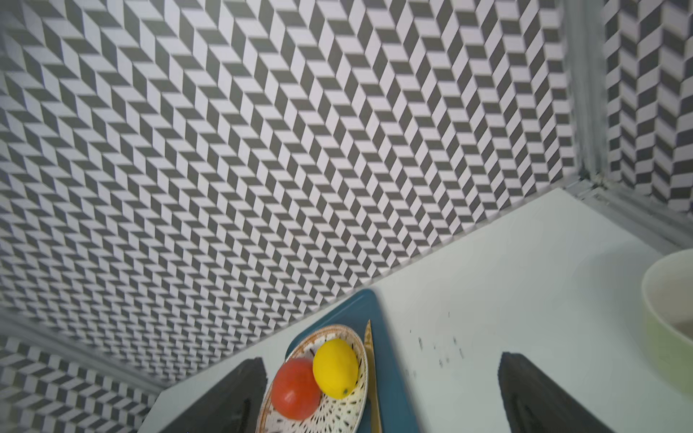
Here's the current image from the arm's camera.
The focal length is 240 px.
farther target (pixel (158,175), the dark blue tray at pixel (393,374)) = pixel (158,175)
pixel (323,149) camera depth (centimeters) = 39.3
pixel (102,154) z distance from camera (centimeters) = 37.9
sensor-to-pixel (432,302) distance (centimeters) = 40.0
lens-to-pixel (480,279) distance (centimeters) = 38.2
pixel (559,115) observed depth (centimeters) = 38.5
pixel (319,251) camera range (centimeters) = 50.3
